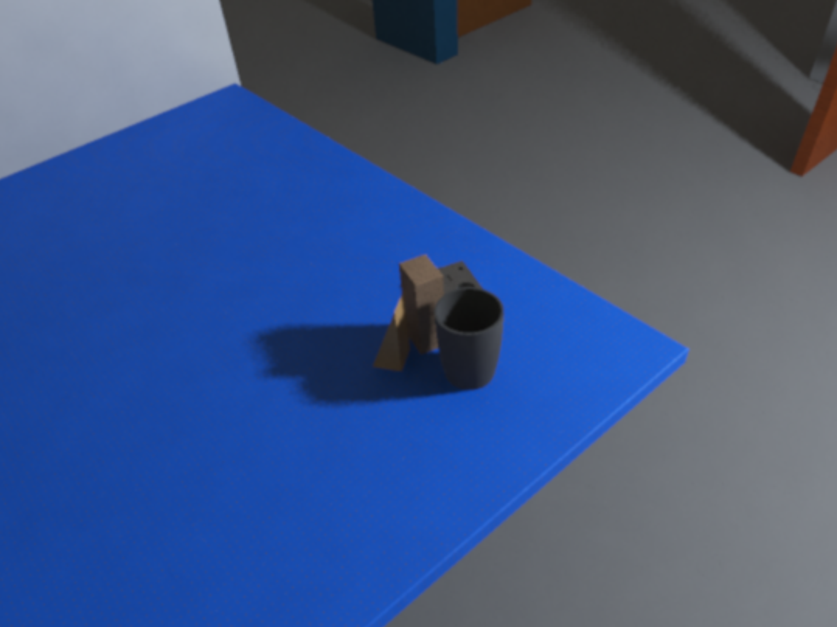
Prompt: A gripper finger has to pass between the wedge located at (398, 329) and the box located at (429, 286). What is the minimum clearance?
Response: Approx. 0.008 m

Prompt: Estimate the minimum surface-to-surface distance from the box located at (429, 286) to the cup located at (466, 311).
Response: Approx. 0.016 m

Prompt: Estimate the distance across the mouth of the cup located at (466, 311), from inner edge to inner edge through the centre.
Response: Approx. 0.076 m

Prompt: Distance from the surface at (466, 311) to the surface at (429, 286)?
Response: Approx. 0.062 m

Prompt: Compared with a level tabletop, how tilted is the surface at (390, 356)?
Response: Approx. 90 degrees

